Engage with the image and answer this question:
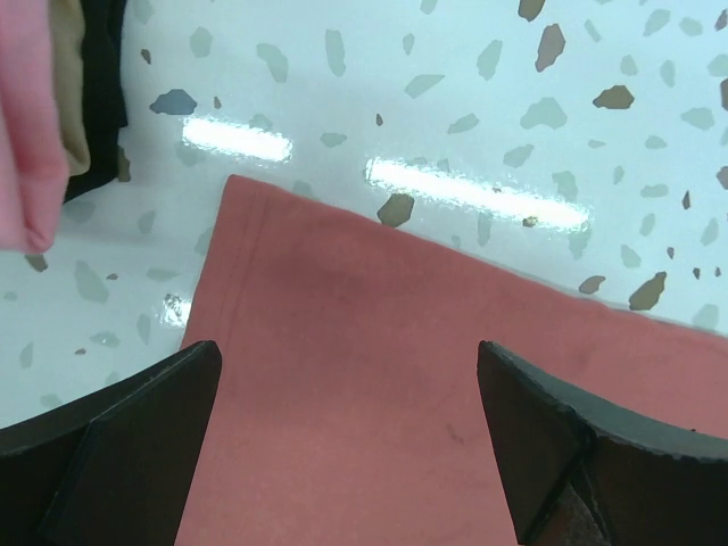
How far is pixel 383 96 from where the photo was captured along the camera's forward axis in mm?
200

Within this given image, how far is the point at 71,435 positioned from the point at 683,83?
10.52 inches

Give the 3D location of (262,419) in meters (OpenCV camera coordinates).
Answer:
(-0.056, 0.074, 0.228)

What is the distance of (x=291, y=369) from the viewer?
22.4 centimetres

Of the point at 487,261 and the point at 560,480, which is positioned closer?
the point at 560,480

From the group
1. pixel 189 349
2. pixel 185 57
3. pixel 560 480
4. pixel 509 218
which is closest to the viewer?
pixel 560 480

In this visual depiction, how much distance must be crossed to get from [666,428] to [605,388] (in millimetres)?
182

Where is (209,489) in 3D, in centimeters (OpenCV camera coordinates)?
(-8.7, 11.4, 23.5)

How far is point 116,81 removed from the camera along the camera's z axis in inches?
7.21

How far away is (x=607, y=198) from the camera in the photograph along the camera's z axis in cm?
21.7

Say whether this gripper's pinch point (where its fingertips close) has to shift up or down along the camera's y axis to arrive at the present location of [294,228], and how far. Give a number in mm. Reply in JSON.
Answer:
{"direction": "up", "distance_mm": 47}

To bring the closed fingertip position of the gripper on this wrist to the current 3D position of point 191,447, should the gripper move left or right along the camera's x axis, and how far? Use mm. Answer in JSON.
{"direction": "left", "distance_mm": 42}

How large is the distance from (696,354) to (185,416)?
0.258 m

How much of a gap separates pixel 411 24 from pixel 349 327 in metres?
0.142

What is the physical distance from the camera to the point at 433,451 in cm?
24.0

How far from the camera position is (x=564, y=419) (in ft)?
0.276

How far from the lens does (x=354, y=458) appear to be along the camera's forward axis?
0.238 meters

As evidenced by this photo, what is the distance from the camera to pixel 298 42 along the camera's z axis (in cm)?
19.2

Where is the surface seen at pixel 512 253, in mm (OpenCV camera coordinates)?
(70, -12, 220)

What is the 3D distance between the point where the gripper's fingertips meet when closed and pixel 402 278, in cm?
7.7

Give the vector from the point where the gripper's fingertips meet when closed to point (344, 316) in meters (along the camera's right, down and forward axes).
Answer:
(-0.005, -0.005, 0.072)

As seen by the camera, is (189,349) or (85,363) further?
(85,363)

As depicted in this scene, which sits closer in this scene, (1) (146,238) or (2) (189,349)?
(2) (189,349)

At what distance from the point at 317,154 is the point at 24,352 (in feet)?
0.562

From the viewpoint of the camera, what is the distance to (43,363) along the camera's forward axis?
214 mm

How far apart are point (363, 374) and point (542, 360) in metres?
0.094

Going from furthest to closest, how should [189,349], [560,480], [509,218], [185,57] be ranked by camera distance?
1. [509,218]
2. [185,57]
3. [189,349]
4. [560,480]
